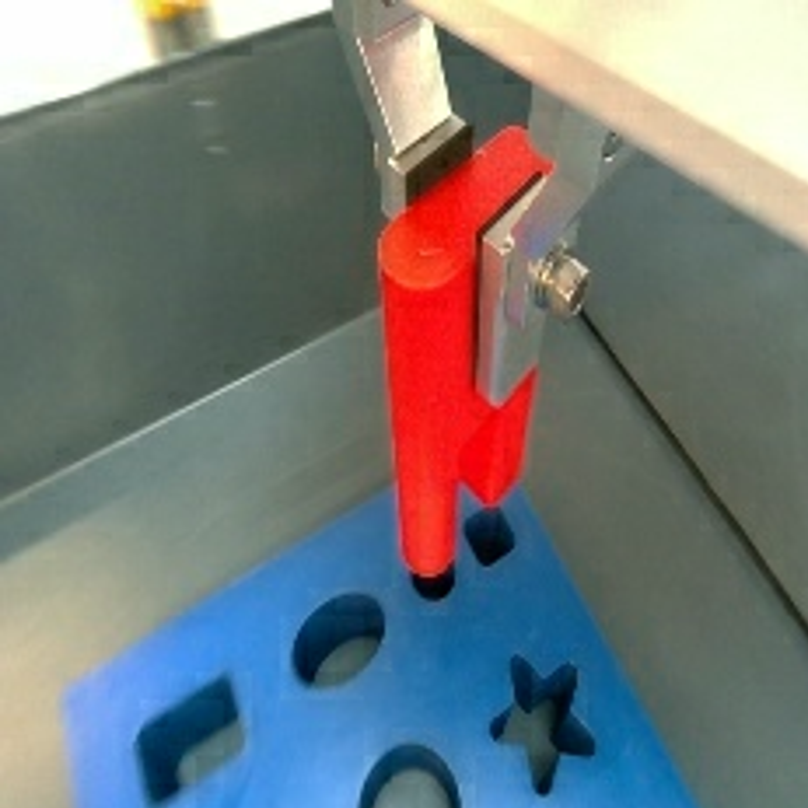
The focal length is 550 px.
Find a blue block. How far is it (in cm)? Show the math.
Location: (442, 683)
Edge pixels: (68, 692), (631, 692)
Size in the image = 631 − 68 = 563 px
True size ≈ 25.7 cm
Distance = focal length × true size ÷ size in the image = 550 × 25.7 ÷ 563 = 25.1 cm
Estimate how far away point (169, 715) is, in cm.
24.7
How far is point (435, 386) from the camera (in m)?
0.136
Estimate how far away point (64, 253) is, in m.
0.300
